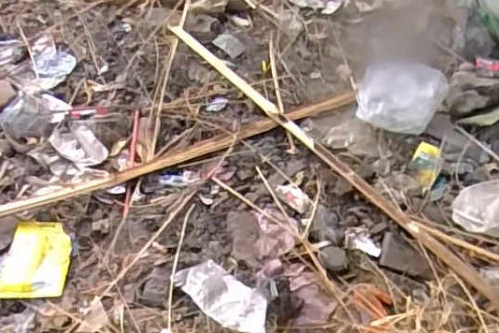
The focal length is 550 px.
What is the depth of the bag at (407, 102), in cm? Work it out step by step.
Edge pixels: (356, 94), (447, 94)
Real size ≈ 18.7 cm
Size in pixels = 447 − 356 = 91 px
Depth = focal length × real size ÷ size in pixels = 550 × 18.7 ÷ 91 = 113.0 cm
